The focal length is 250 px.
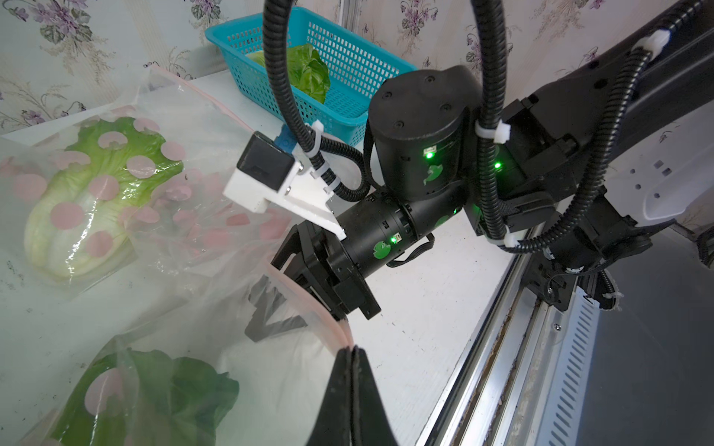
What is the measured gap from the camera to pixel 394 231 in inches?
6.93

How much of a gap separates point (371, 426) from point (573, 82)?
0.598 ft

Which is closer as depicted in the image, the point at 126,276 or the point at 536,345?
the point at 126,276

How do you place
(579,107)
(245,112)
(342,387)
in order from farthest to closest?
1. (245,112)
2. (579,107)
3. (342,387)

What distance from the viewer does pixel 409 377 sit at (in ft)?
1.00

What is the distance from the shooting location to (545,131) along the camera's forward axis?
5.38 inches

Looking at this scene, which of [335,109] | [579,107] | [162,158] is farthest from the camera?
[335,109]

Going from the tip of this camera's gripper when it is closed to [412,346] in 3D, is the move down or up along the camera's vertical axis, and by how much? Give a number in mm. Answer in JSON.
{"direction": "down", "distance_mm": 105}

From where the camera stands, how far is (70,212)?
253mm

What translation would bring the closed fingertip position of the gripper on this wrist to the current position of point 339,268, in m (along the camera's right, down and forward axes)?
(-0.009, -0.020, 0.071)

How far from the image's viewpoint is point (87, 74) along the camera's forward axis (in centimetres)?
44.0

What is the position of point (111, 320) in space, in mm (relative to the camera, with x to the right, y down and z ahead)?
(-273, 107, 283)

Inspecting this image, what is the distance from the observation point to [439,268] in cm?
39.5

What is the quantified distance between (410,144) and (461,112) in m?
0.03

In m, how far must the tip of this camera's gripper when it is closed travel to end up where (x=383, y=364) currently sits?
0.25

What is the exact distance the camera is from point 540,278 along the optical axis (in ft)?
1.33

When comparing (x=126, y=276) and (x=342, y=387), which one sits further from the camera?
(x=126, y=276)

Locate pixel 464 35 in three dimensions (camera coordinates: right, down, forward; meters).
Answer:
(0.286, -0.442, 0.641)

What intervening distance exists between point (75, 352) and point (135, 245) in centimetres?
11.3

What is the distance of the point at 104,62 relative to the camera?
17.67 inches

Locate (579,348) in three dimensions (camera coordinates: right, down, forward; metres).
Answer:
(0.329, 0.174, 0.362)

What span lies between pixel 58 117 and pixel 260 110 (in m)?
0.34

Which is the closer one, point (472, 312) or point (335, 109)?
point (472, 312)

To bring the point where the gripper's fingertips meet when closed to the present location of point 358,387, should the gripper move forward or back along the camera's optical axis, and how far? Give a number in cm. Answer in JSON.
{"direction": "back", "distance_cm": 2.2}

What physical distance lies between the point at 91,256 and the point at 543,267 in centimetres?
61.9

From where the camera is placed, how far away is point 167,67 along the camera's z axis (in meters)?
0.53

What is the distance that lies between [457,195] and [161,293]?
0.35 meters
